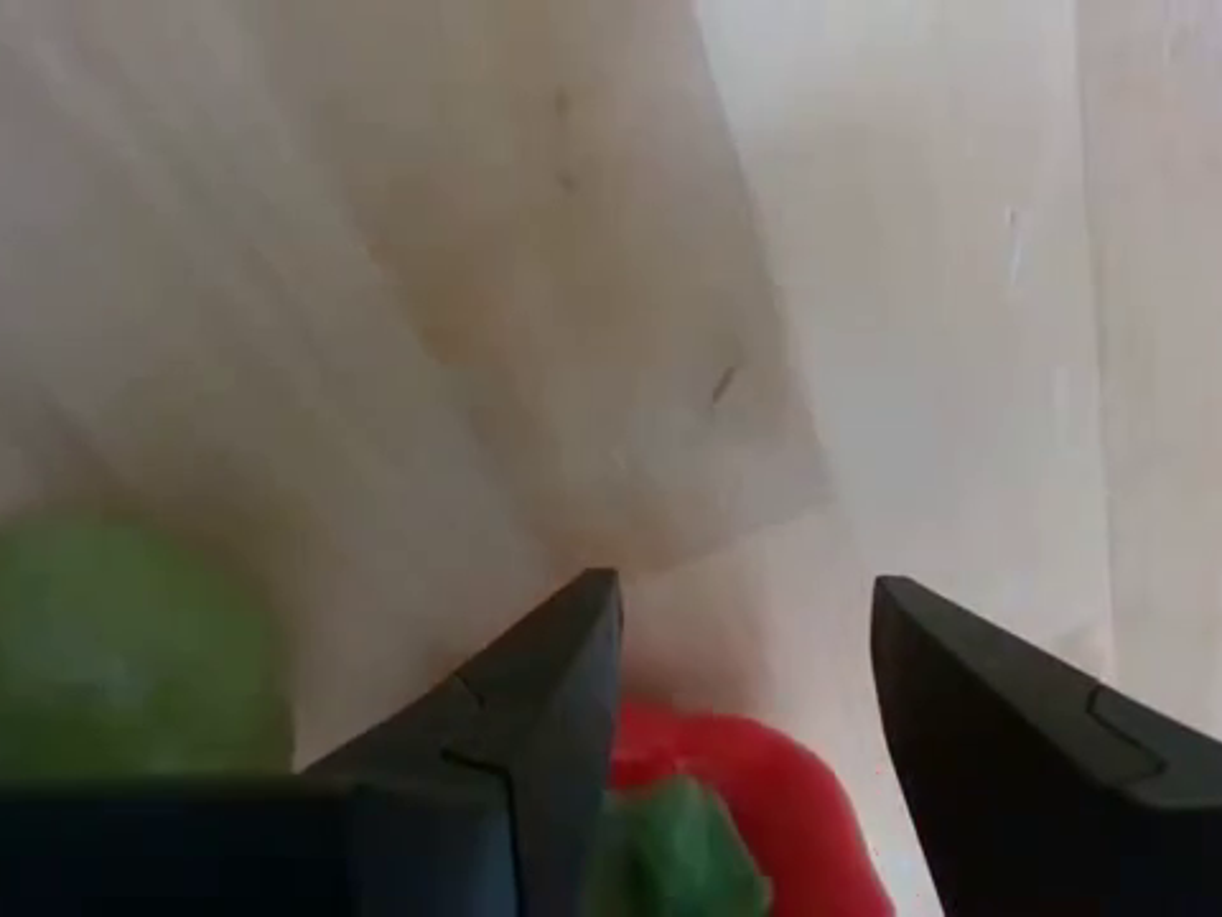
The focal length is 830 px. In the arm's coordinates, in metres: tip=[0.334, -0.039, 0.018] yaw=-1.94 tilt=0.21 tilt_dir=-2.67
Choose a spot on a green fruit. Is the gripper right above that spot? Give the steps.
Green fruit: pixel (70, 658)
Spot straight below the gripper: (722, 501)
Error right in the image ~ -0.080 m
Error up in the image ~ 0.007 m (measured in the arm's xy plane; from this camera angle, the point appears below the landing spot)
Image right, in the arm's axes = (cos(yaw), sin(yaw)) = (cos(-1.94), sin(-1.94)) = (-0.361, -0.933)
Image up, in the arm's axes = (-sin(yaw), cos(yaw)) = (0.933, -0.361)
Move = error right * image right + error up * image up = -0.080 * (-0.361, -0.933) + 0.007 * (0.933, -0.361) = (0.035, 0.072) m
Target = tip + move = (0.334, -0.039) + (0.035, 0.072) = (0.369, 0.033) m
Distance to move = sqrt(0.035**2 + 0.072**2) = 0.080 m
Lined up (within 0.02 m)? 0.080 >= 0.02, so no
